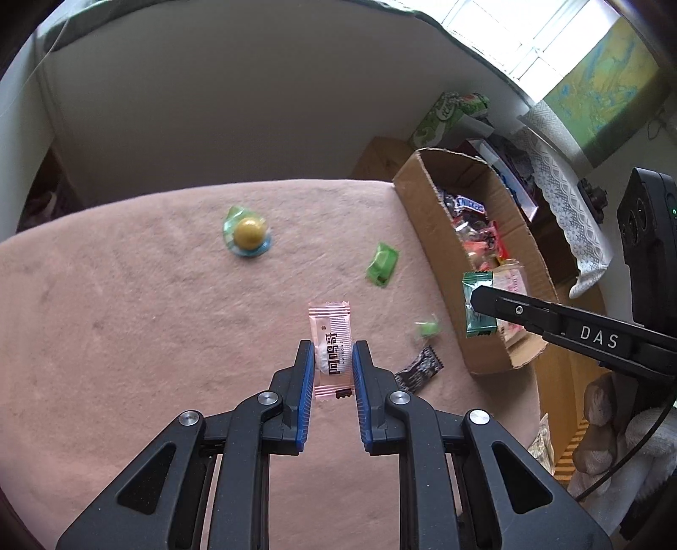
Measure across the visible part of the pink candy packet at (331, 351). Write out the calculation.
True size ≈ 4.7 cm
Opposite edges: (328, 302), (335, 396)
Size in pixels = √((335 - 328)² + (396 - 302)²) = 94 px
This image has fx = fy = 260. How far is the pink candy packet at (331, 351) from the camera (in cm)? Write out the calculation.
Distance from the camera = focal length × true size / size in pixels = 260 × 4.7 / 94 = 13.0 cm
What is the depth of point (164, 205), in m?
0.205
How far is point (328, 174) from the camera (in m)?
0.913
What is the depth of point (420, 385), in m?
0.221
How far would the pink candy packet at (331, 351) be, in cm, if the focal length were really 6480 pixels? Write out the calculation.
Distance from the camera = focal length × true size / size in pixels = 6480 × 4.7 / 94 = 324.0 cm
